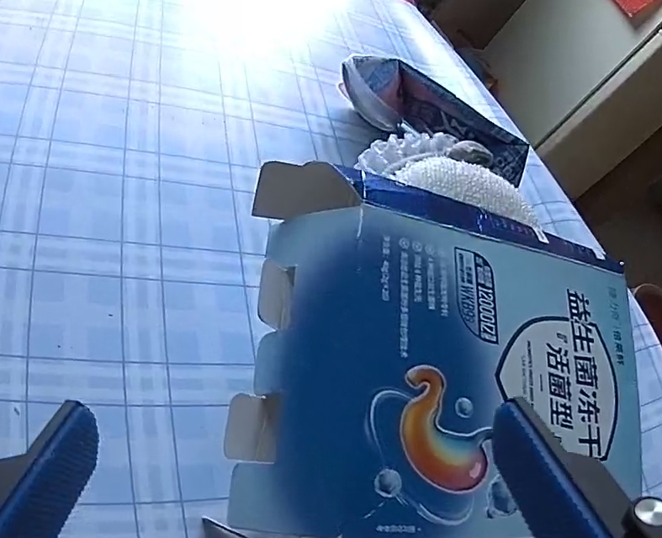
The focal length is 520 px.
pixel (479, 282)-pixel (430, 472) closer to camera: pixel (430, 472)
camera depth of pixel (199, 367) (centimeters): 18.6
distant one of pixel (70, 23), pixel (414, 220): pixel (70, 23)
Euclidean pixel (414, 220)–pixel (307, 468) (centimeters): 9.3
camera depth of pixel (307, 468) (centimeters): 13.9
